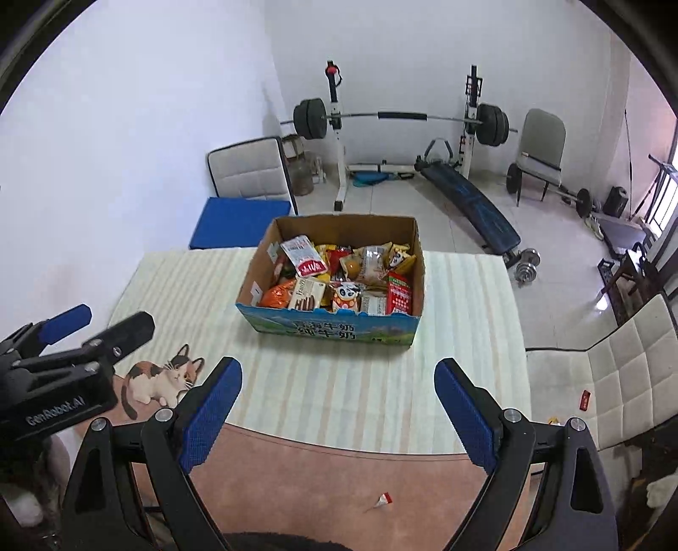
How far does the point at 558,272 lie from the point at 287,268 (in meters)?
1.784

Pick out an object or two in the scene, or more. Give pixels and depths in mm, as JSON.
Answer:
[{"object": "panda packet", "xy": [345, 297], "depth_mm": 537}, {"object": "small red-and-white scrap", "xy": [384, 500], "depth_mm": 334}, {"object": "red carton", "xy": [399, 295], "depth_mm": 531}]

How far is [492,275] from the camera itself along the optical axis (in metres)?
0.586

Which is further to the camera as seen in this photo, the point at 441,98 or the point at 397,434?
the point at 441,98

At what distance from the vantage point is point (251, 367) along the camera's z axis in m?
0.516

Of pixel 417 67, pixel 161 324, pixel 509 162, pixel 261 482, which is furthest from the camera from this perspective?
pixel 509 162

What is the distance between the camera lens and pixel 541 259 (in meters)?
1.410

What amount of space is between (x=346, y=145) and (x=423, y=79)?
86.2cm

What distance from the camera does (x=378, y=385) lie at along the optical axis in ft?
1.547

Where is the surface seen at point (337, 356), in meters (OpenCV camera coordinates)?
(0.003, 0.144, 0.518)

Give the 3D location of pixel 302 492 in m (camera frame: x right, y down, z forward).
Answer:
(-0.059, 0.364, 0.352)

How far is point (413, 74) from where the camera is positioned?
4.577ft

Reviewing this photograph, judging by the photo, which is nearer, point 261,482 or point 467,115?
point 261,482

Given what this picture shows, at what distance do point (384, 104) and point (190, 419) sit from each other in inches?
84.26

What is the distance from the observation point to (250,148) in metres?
1.055

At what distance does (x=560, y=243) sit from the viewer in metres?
1.463

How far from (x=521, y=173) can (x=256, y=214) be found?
79.48 inches

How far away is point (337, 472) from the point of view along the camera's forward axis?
37.4cm
